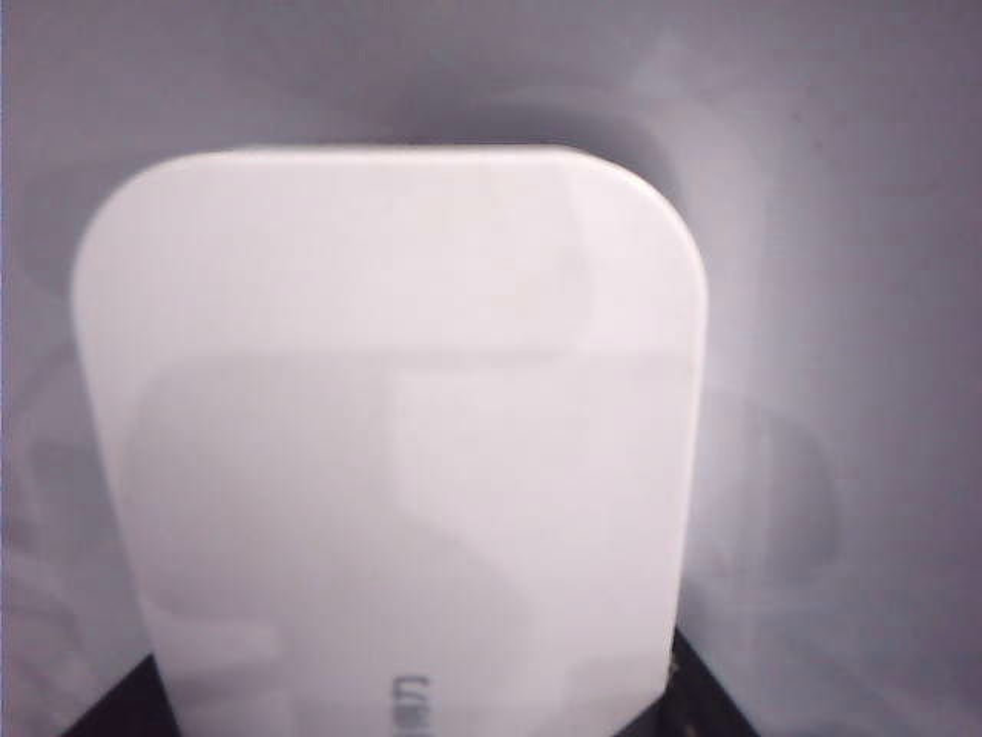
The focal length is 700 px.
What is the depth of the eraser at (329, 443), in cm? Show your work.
Physical size ≈ 6.3 cm
Endpoints: (100, 443), (694, 443)
Size in pixels = 694 - 100 = 594 px
Depth = focal length × physical size / size in pixels = 700 × 6.3 / 594 = 7.4 cm
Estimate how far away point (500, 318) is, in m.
0.071
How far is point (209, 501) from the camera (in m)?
0.077
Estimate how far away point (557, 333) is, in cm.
7.1
